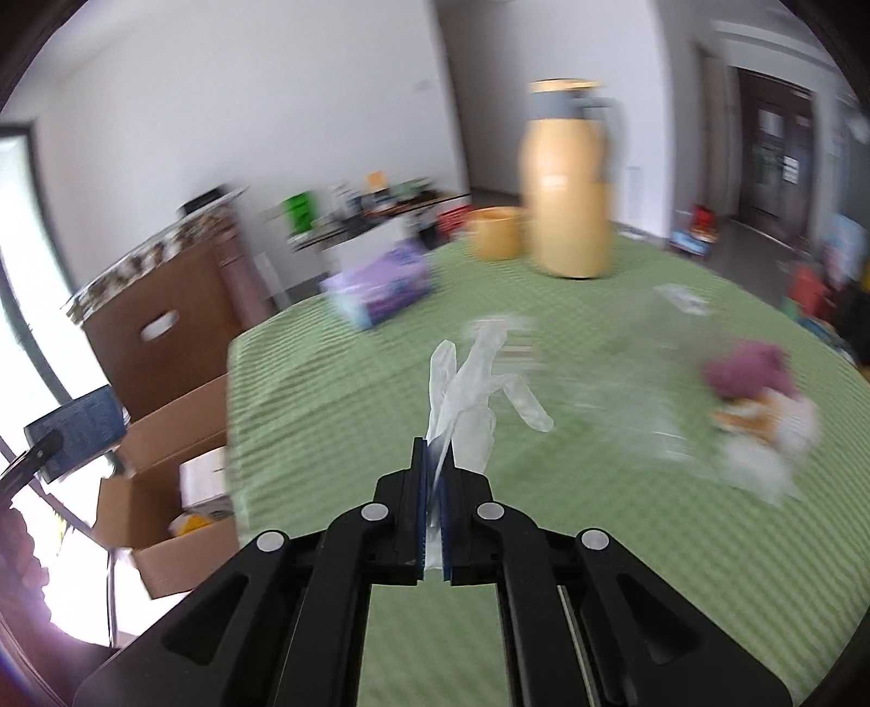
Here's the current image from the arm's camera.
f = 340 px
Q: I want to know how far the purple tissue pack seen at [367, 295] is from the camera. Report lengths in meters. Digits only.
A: 0.439
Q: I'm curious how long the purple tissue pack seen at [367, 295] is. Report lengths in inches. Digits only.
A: 5.8
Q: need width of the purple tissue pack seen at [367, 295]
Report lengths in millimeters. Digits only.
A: 81
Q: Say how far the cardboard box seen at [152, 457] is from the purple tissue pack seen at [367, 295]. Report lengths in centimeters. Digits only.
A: 48.5
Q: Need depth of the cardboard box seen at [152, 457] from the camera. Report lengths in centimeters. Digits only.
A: 41.9
